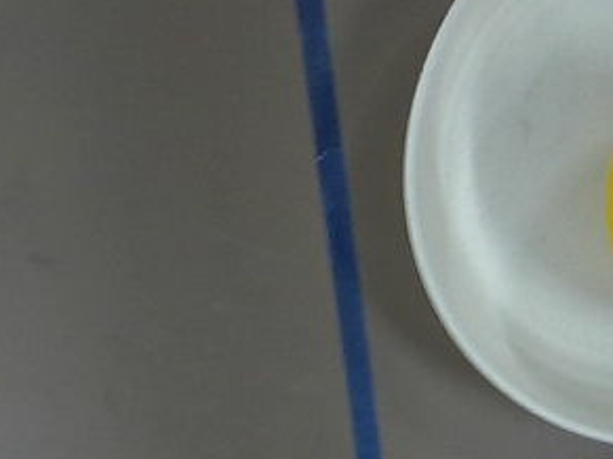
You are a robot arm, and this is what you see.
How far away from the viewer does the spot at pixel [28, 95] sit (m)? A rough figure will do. approx. 0.34 m
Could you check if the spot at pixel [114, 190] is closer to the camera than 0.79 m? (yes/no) yes
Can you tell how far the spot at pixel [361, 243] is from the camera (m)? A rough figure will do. approx. 0.36 m
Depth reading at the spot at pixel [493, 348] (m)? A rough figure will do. approx. 0.35 m
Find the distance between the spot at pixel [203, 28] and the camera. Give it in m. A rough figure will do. approx. 0.35 m
